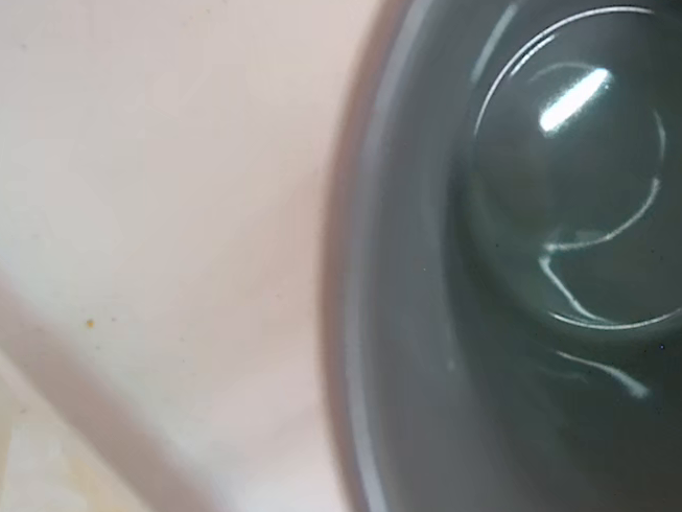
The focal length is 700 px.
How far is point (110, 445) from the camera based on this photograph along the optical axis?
17.8 centimetres

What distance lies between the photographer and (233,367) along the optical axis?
167 mm

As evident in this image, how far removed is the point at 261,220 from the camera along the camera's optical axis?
160 millimetres

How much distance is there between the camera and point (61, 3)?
0.16 meters

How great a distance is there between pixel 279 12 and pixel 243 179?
0.109 feet

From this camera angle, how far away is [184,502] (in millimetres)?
177

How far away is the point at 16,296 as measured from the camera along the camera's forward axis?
0.568 feet

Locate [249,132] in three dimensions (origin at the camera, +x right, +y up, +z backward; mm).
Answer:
(-17, 25, -158)

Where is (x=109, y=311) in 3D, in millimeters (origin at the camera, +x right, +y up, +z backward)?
(-44, -10, -170)

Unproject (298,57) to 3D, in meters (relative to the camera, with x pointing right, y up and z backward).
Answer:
(-0.008, 0.039, -0.153)

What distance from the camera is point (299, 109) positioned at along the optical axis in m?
0.15

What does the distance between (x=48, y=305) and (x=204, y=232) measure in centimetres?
3.4

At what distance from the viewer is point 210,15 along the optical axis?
15.5 centimetres

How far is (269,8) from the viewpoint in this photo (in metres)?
0.15

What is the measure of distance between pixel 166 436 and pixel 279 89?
0.240ft
